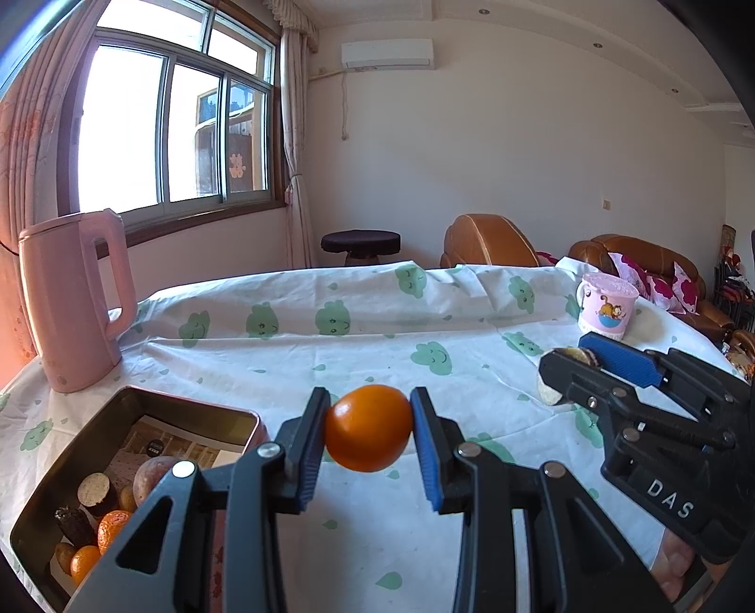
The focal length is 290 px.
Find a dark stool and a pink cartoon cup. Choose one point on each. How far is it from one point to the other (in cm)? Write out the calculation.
Dark stool: pixel (363, 245), depth ≈ 195.7 cm
Pink cartoon cup: pixel (607, 299), depth ≈ 30.4 cm
Gap in the image plane ≈ 62.8 cm
Depth gap = 195.7 - 30.4 = 165.3 cm
Distance = √(gap in the image plane² + depth gap²) = √(62.8² + 165.3²) = 176.8 cm
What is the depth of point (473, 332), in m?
0.36
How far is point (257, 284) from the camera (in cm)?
37.5
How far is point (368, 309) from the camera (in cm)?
36.8
